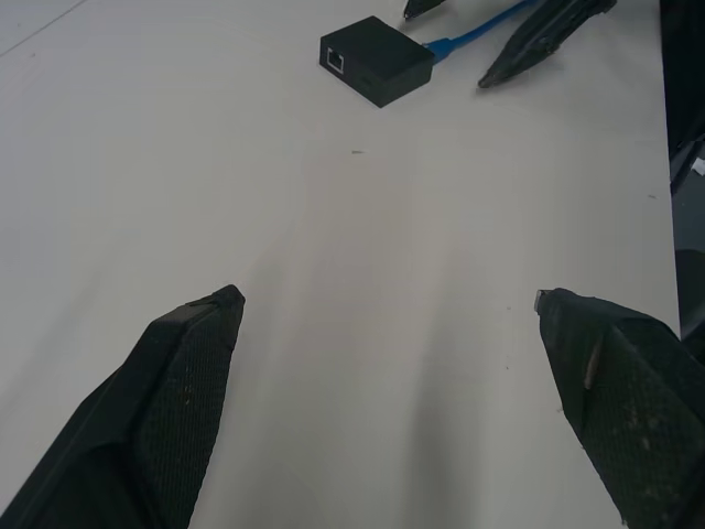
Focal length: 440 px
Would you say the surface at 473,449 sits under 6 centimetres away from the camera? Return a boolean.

False

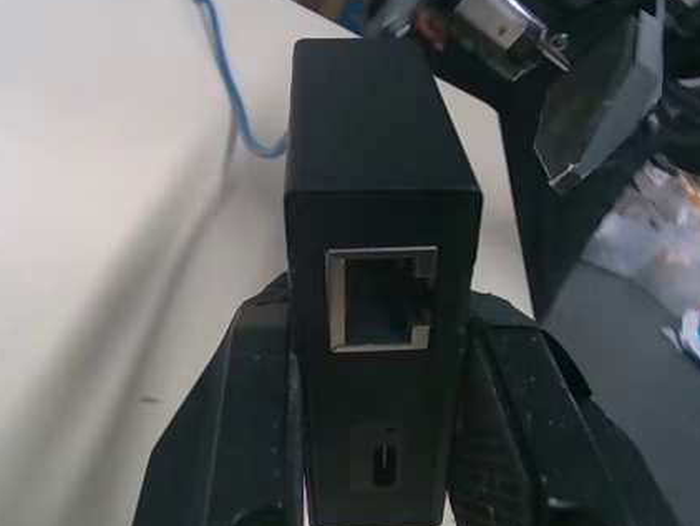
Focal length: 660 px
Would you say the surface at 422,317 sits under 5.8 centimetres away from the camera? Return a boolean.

False

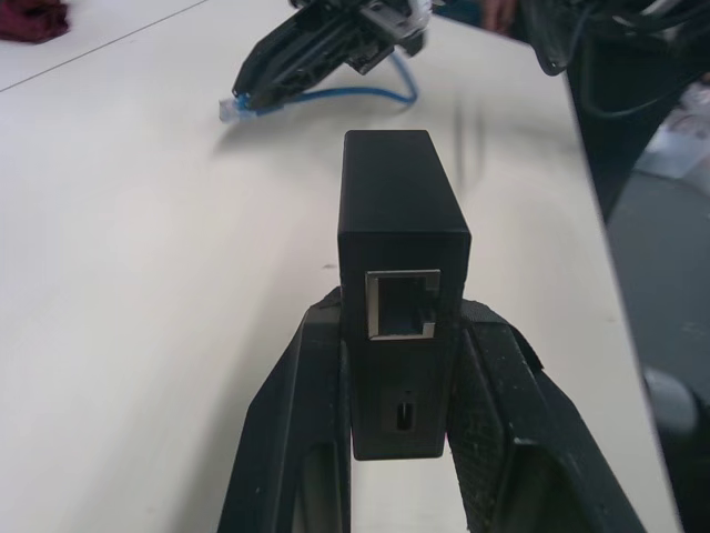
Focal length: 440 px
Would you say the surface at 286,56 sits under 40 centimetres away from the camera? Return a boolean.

True

